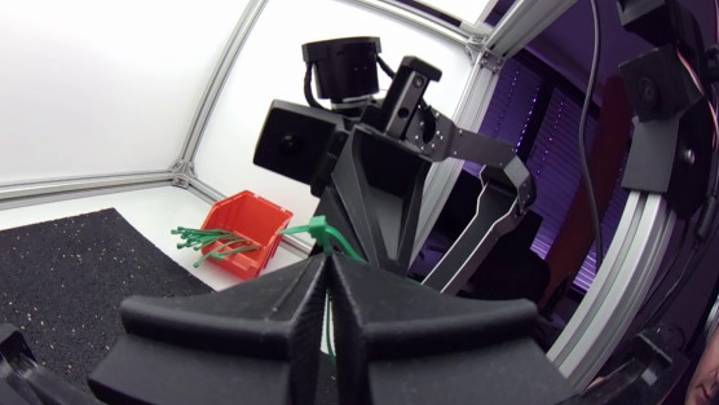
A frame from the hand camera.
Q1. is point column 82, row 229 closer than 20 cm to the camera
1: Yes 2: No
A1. 2

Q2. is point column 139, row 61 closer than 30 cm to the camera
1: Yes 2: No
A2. 2

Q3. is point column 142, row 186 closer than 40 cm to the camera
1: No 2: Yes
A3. 1

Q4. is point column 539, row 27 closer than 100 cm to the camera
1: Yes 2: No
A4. 1

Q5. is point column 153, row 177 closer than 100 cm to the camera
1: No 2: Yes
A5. 2

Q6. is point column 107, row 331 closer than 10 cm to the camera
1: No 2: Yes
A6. 1

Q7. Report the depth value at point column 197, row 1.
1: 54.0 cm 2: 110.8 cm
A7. 1

